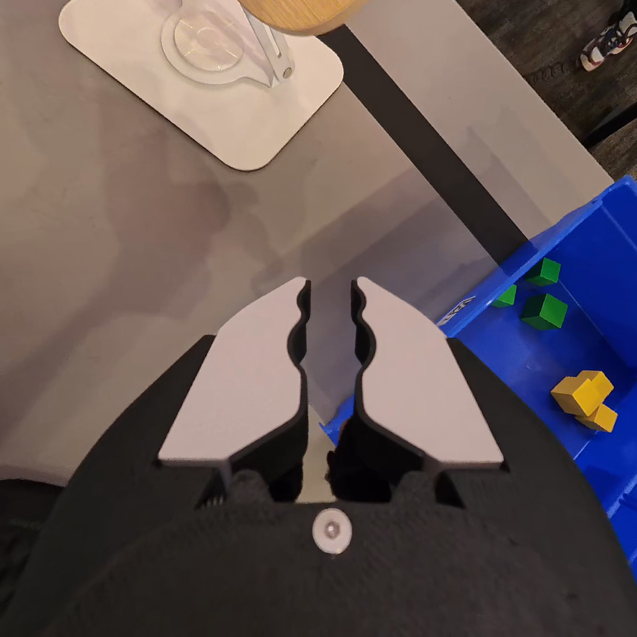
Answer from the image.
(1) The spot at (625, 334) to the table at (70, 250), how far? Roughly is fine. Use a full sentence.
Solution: The segment joining the spot at (625, 334) and the table at (70, 250) has a length of 51 cm.
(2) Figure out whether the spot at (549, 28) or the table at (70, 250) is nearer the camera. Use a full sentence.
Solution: Looking at the table at (70, 250) and the spot at (549, 28), the camera sits closer to the table at (70, 250).
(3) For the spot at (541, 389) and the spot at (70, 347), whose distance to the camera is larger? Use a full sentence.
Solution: Between the spot at (541, 389) and the spot at (70, 347), the object deeper in the scene is the spot at (541, 389).
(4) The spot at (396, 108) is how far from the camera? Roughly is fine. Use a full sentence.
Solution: The camera is separated from the spot at (396, 108) by 33 cm.
